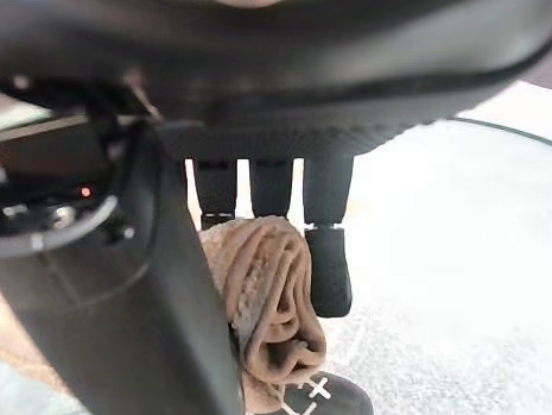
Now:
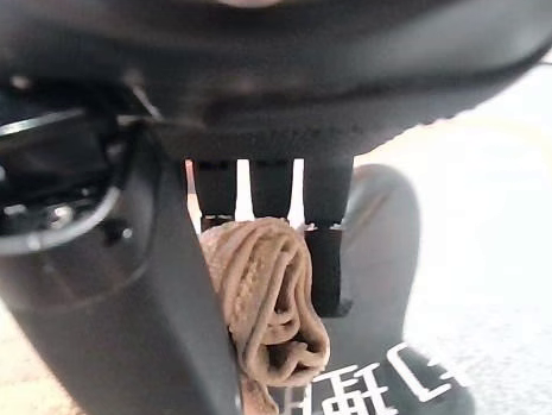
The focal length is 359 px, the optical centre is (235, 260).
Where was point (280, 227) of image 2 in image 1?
moved
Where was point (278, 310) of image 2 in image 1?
moved
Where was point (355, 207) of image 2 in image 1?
hidden
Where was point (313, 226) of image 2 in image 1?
on the gripper
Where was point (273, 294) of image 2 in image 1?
moved
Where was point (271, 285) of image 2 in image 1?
moved
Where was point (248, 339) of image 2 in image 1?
moved
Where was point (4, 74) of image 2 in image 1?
on the gripper
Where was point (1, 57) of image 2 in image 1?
on the gripper
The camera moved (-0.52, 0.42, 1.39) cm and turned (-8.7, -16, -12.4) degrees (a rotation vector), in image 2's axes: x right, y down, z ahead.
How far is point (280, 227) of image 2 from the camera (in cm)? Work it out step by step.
Match in image 1: it moved, so can't triangulate
Estimated depth ≈ 9.8 cm
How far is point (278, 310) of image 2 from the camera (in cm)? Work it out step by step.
Match in image 1: it moved, so can't triangulate
Estimated depth ≈ 10.1 cm
